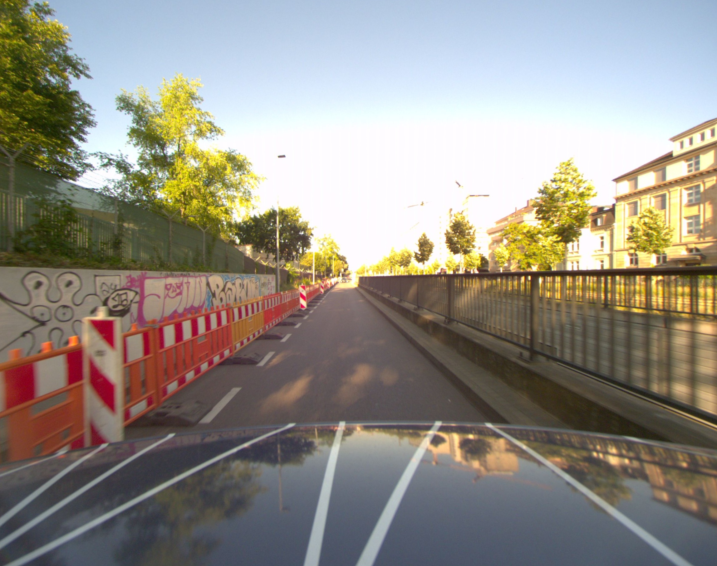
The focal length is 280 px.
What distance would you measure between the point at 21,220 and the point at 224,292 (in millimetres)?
6096

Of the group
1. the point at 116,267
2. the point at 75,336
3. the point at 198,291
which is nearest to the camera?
the point at 75,336

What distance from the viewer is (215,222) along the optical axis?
1272 inches

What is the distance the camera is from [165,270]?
9.69m

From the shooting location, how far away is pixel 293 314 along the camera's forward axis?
11958 millimetres

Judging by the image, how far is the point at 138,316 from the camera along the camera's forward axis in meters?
6.34

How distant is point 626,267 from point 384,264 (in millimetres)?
38187

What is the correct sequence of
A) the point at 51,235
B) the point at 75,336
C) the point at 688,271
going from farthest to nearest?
the point at 688,271
the point at 51,235
the point at 75,336

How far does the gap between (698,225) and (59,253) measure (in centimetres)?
5633

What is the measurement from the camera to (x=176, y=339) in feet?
11.9

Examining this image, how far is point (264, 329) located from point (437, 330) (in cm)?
448

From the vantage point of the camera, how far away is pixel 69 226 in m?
6.24

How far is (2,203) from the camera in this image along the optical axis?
4991mm

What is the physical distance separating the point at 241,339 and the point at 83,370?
12.9 ft

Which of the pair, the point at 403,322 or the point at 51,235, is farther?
the point at 403,322

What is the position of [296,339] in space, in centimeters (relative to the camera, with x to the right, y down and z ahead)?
(-173, 155, 771)

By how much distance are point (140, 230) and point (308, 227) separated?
49.1 m

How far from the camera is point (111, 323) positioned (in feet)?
18.4

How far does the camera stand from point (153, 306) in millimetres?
6863

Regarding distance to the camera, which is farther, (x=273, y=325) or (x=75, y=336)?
(x=273, y=325)

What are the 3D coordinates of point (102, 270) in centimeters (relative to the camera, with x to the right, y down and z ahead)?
(-658, -31, 688)

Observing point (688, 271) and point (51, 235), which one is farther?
point (688, 271)

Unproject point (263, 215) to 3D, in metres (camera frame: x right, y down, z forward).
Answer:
(-18.86, -13.16, 54.54)
